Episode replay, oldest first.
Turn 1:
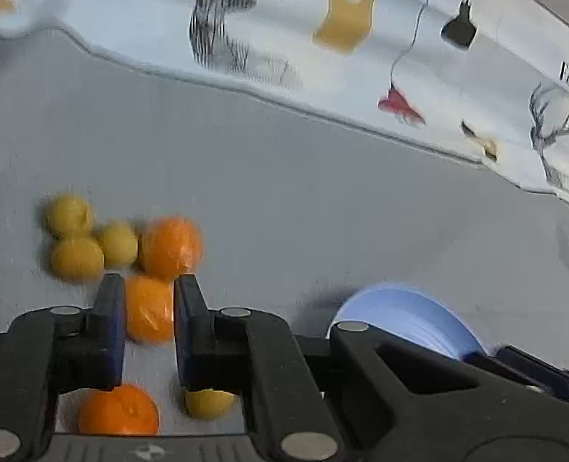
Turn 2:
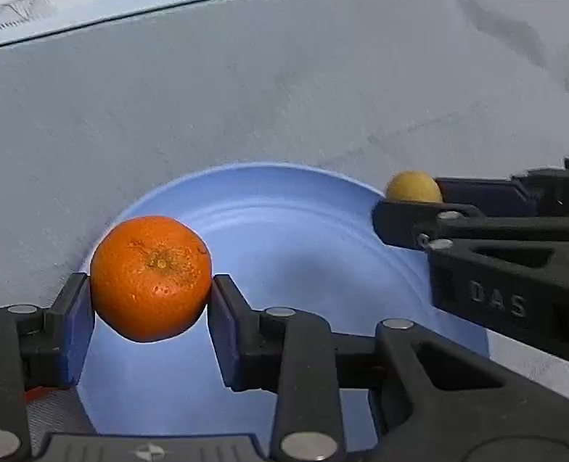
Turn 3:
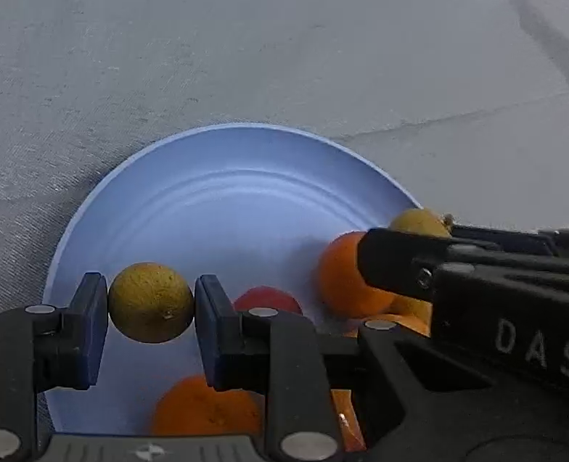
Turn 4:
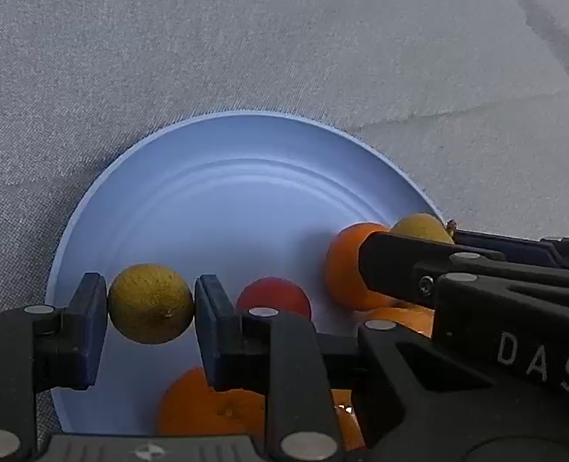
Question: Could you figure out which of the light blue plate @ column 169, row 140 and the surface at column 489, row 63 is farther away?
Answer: The surface at column 489, row 63.

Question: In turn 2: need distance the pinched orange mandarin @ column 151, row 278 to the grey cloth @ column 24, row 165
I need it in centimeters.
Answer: 20.4 centimetres.

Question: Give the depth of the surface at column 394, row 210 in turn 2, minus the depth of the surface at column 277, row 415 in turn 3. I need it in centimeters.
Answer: 14.4 centimetres.

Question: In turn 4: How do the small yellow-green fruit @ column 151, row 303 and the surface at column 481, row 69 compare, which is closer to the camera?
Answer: The small yellow-green fruit @ column 151, row 303.

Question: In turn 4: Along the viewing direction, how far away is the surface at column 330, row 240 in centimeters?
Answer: 25.3 centimetres.

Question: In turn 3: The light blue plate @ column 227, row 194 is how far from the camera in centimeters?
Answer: 24.3 centimetres.

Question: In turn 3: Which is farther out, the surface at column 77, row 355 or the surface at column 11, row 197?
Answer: The surface at column 11, row 197.

